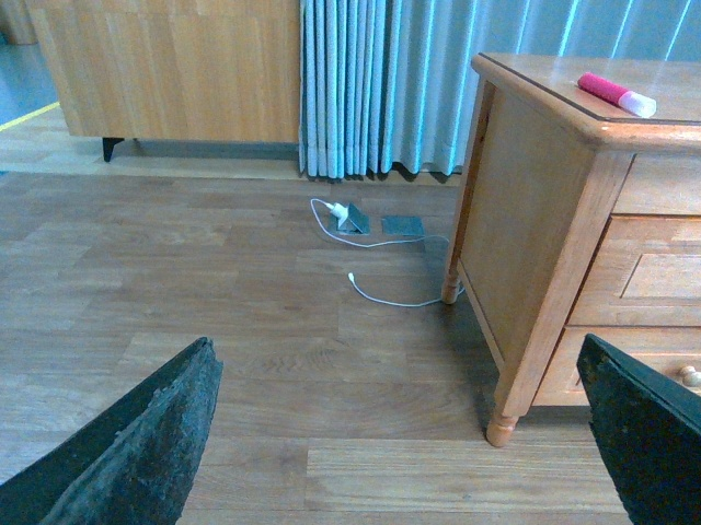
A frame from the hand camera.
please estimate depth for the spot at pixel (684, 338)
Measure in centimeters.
53.7 centimeters.
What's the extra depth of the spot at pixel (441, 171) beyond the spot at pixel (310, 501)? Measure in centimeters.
100.5 centimeters.
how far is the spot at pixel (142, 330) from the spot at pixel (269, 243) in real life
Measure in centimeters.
40.7 centimeters.
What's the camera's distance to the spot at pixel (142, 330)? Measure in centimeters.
89.2 centimeters.
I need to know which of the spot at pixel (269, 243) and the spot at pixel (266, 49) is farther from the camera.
The spot at pixel (266, 49).
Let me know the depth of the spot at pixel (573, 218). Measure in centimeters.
44.2 centimeters.
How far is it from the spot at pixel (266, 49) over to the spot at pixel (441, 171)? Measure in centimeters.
73.2 centimeters.
